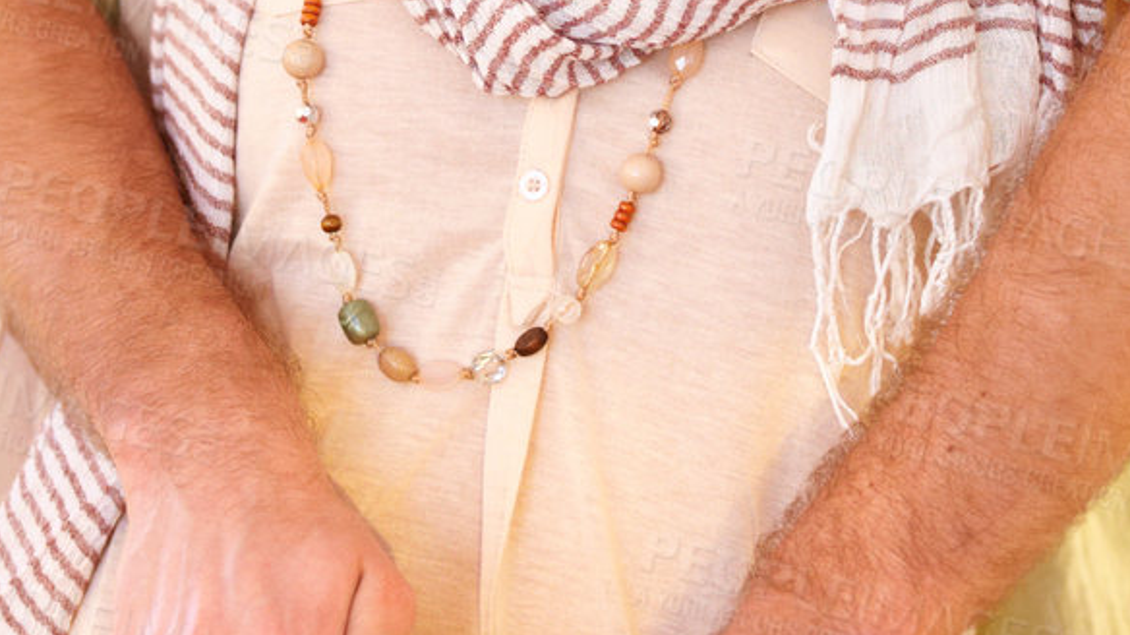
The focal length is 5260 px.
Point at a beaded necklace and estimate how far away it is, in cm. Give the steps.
Pixel: (347, 264)
Opposite edges: (285, 64), (585, 301)
Span in the image = √((585 − 285)² + (301 − 64)²) = 382 px
Physical span ≈ 12.5 cm
Distance = focal length × physical span ÷ span in the image = 5260 × 12.5 ÷ 382 = 172.1 cm
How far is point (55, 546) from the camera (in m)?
1.75
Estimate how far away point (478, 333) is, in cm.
172.6
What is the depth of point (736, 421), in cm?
172.4
